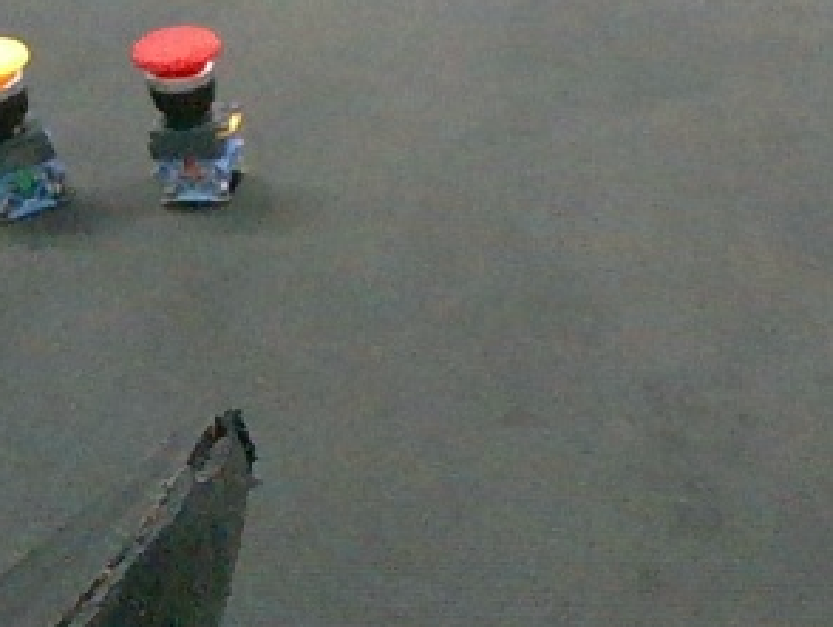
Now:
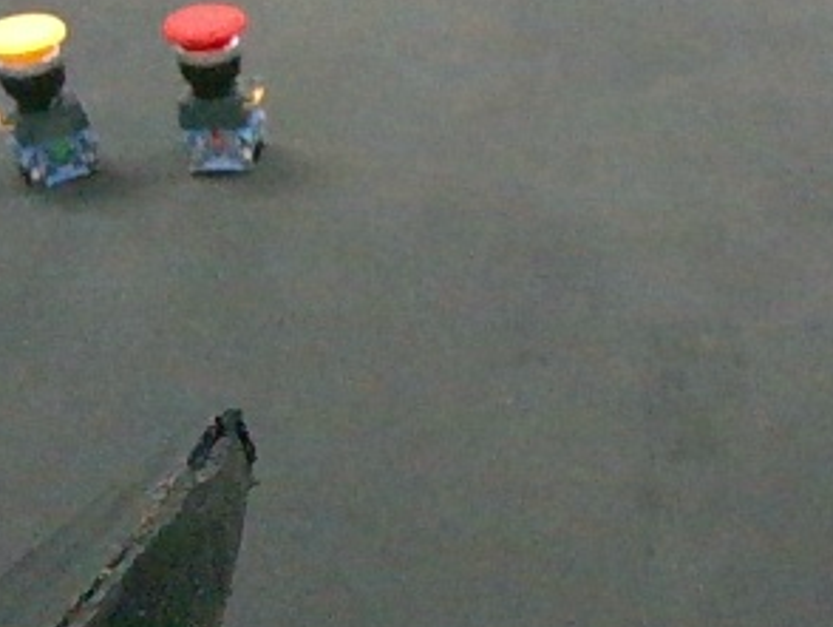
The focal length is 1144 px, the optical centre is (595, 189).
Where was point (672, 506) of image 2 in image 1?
[674, 589]
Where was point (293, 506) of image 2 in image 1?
[260, 589]
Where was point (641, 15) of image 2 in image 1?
[642, 31]
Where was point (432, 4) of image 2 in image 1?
[423, 18]
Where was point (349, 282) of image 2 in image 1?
[329, 328]
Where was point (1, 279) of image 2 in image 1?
out of view
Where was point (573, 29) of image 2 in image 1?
[570, 46]
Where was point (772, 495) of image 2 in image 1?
[782, 575]
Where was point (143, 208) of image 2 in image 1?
[111, 244]
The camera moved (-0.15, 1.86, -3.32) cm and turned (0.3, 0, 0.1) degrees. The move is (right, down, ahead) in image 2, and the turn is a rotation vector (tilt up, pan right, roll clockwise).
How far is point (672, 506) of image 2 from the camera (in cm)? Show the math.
In image 1: (674, 589)
Lens distortion: small
Corrected for the turn = (674, 589) rotated by (-0.3, 0, -0.1) degrees = (675, 596)
Disparity in y = 596 - 506 = 90 px
Pixels from centre = 596 - 189 = 407 px
Depth = (focal length · move down - pixels from centre · move ahead) / disparity = (1144 · 1.86 - 407 · (-3.32)) / 90 = (2127.84 - (-1351.24)) / 90 = 3479.08 / 90 = 38.7 cm
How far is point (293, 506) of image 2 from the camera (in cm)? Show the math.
In image 1: (260, 589)
Lens distortion: small
Corrected for the turn = (260, 589) rotated by (-0.3, 0, -0.1) degrees = (260, 596)
Disparity in y = 596 - 506 = 90 px
Pixels from centre = 596 - 189 = 407 px
Depth = (focal length · move down - pixels from centre · move ahead) / disparity = (1144 · 1.86 - 407 · (-3.32)) / 90 = (2127.84 - (-1351.24)) / 90 = 3479.08 / 90 = 38.7 cm
